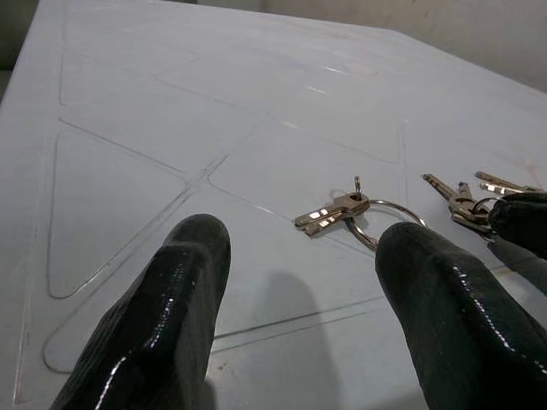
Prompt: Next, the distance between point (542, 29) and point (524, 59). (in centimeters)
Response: 6.5

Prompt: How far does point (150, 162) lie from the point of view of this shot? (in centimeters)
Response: 20.7

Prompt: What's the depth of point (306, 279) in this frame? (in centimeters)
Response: 15.2

